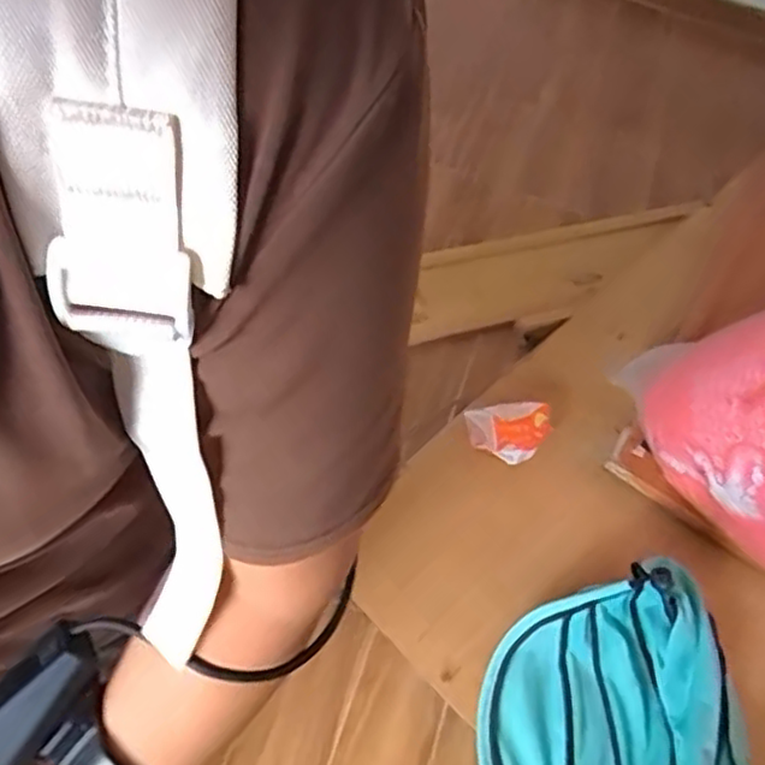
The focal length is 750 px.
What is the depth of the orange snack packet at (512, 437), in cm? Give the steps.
Edge pixels: (466, 427), (551, 427)
Actual span ≈ 15.7 cm
Apparent span = 551 − 466 = 85 px
Depth = focal length × actual span / apparent span = 750 × 15.7 / 85 = 138.5 cm
